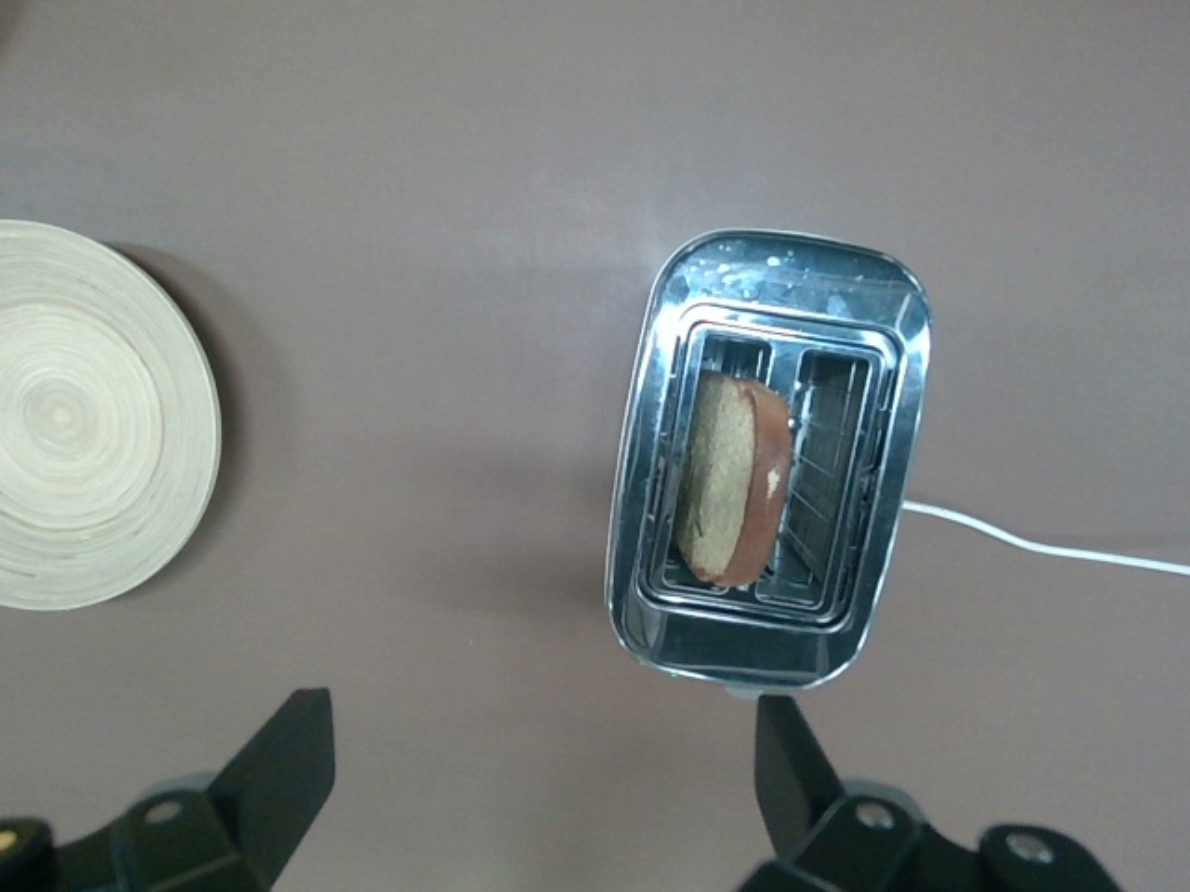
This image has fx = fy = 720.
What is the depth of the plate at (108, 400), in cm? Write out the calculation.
Physical size: about 27.6 cm
Edges: (110, 249), (110, 597)
Size in pixels = 597 - 249 = 348 px
Depth = focal length * physical size / size in pixels = 720 * 27.6 / 348 = 57.1 cm
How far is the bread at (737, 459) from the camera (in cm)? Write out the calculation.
Physical size: about 10.2 cm
Edges: (717, 583), (751, 380)
Size in pixels = sqrt((751 - 717)^2 + (583 - 380)^2) = 206 px
Depth = focal length * physical size / size in pixels = 720 * 10.2 / 206 = 35.7 cm
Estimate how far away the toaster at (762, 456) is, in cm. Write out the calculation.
Physical size: about 24.6 cm
Edges: (717, 681), (808, 237)
Size in pixels = sqrt((808 - 717)^2 + (681 - 237)^2) = 453 px
Depth = focal length * physical size / size in pixels = 720 * 24.6 / 453 = 39.1 cm
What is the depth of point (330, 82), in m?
0.545
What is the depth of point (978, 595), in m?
0.575
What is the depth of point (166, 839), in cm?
10.1
